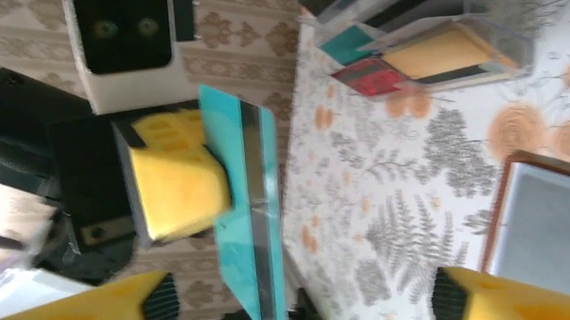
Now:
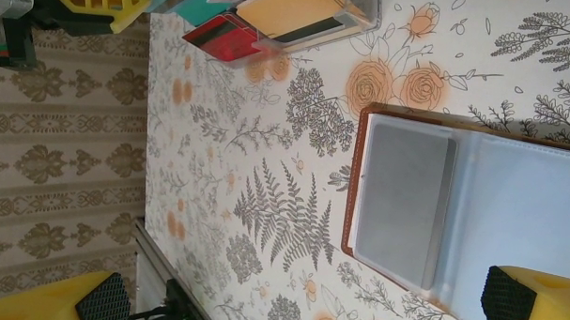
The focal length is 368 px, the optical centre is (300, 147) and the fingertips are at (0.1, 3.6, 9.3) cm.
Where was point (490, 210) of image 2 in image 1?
out of view
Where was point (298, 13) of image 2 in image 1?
[442, 60]
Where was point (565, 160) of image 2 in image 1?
out of view
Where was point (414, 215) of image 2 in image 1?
[561, 272]
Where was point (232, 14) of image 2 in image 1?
[377, 58]
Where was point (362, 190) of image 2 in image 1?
[503, 238]
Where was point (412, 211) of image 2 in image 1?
[559, 268]
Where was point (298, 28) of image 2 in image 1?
[441, 72]
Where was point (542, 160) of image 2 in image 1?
out of view
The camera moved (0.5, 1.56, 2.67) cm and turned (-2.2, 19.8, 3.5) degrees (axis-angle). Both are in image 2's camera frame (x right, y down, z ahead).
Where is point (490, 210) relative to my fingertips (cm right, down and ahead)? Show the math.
Match in image 1: out of view, so can't triangulate
Depth by eye ≈ 17.2 cm
Right of the camera = (x - centre x) * depth / focal length = (490 - 300) * 17.2 / 368 = 8.9 cm
Down from the camera = (y - centre y) * depth / focal length = (210 - 147) * 17.2 / 368 = 2.9 cm
From the fingertips = (right, down, depth) - fingertips = (8.9, 2.9, 17.2) - (0.1, 3.6, 9.3) = (8.8, -0.7, 7.9) cm
Between the fingers? no
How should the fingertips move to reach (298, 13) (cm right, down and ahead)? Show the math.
Match in image 1: (442, 60)
Lens distortion: small
Without the rotation = (442, 60) rotated by (2.2, -19.8, -3.5) degrees = (304, 47)
Disparity in y = 47 - 13 = 34 px
Pixels from centre = 47 - 147 = -100 px
Depth = (focal length * move down - pixels from centre * move ahead) / disparity = (368 * 1.56 - (-100) * 2.67) / 34 = (574.08 - (-267)) / 34 = 841.08 / 34 = 24.7 cm
Right of the camera = (x - centre x) * depth / focal length = (298 - 300) * 24.7 / 368 = -0.1 cm
Down from the camera = (y - centre y) * depth / focal length = (13 - 147) * 24.7 / 368 = -9.0 cm
From the fingertips = (right, down, depth) - fingertips = (-0.1, -9.0, 24.7) - (0.1, 3.6, 9.3) = (-0.2, -12.6, 15.4) cm
Between the fingers? no
